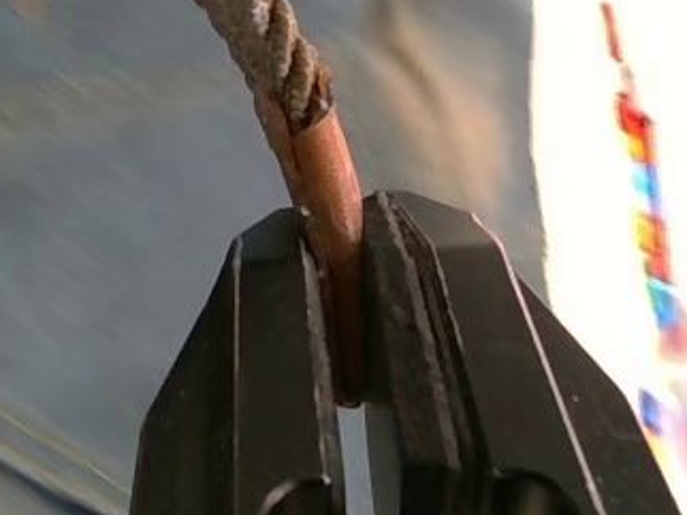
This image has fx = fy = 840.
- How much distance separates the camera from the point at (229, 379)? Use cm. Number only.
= 6.6
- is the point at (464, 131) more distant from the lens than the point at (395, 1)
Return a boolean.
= True
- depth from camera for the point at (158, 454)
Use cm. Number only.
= 6.3
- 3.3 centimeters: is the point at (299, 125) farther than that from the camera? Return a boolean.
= True
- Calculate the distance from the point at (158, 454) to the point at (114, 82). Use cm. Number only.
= 14.4
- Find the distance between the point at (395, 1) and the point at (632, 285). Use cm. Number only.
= 31.7
